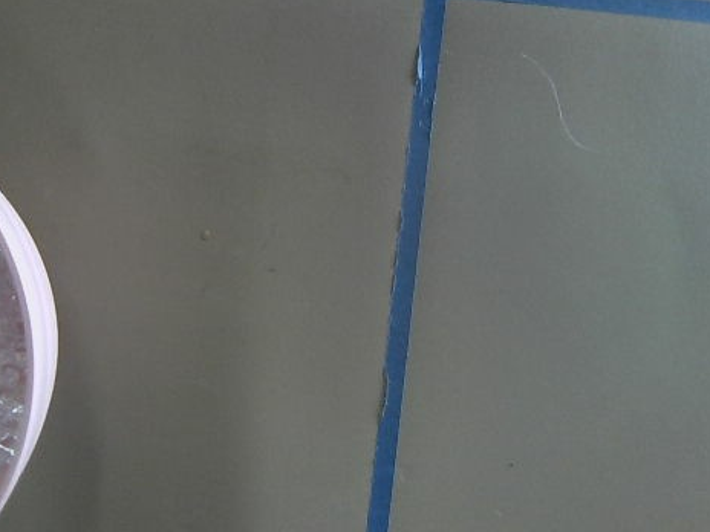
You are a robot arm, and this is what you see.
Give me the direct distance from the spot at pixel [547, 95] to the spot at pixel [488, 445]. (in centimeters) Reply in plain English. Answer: 16.7 cm or so.
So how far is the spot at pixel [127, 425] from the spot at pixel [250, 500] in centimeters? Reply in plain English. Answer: Just about 6.8 cm.
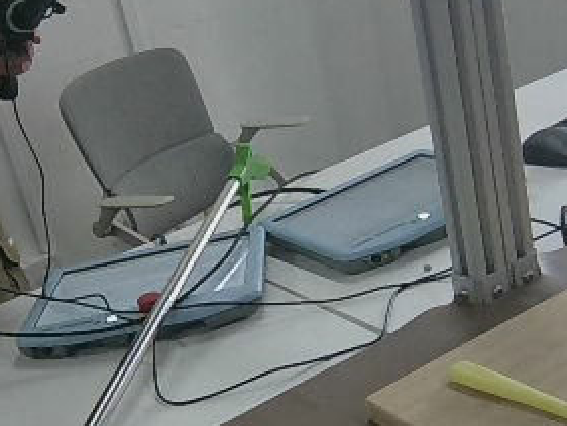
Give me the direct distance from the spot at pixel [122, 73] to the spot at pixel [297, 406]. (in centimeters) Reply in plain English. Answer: 169.4 cm or so.
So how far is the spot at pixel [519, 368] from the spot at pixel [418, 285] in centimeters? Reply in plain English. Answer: Just about 42.5 cm.
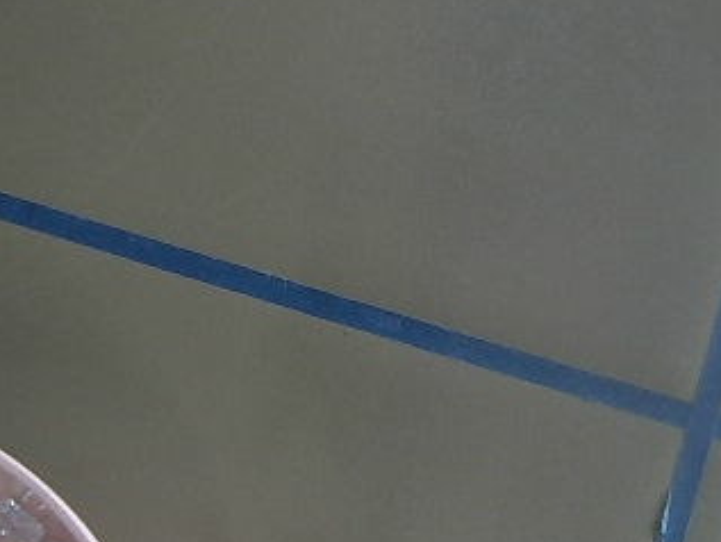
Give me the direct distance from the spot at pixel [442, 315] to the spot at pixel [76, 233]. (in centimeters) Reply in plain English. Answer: 14.1 cm or so.
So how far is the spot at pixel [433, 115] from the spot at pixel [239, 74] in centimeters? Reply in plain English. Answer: Just about 7.6 cm.
